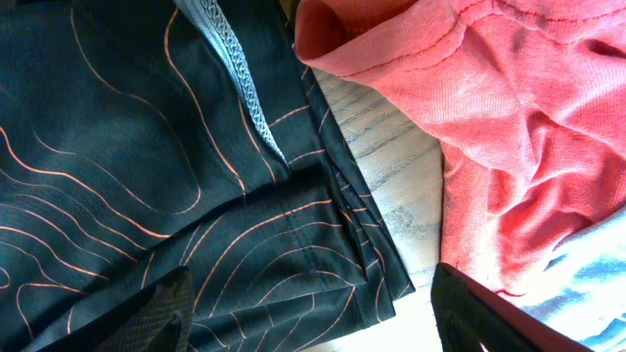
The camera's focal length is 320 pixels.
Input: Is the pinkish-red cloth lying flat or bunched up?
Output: It is bunched up, with loose folds and creases.
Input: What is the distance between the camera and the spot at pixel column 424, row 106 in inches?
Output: The camera is 4.2 inches from the spot at pixel column 424, row 106.
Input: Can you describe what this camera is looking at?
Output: A dark fabric item with thin orange and pale curved lines covers the left side, and a crumpled pinkish-red cloth lies on the right with some light blue fabric near it. A strip of greyish, wood-grained surface shows between them. Two dark, out-of-focus gripper fingertips poke in from the bottom.
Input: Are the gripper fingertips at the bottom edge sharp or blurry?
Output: They look blurry, while the cloth beyond them is much sharper.
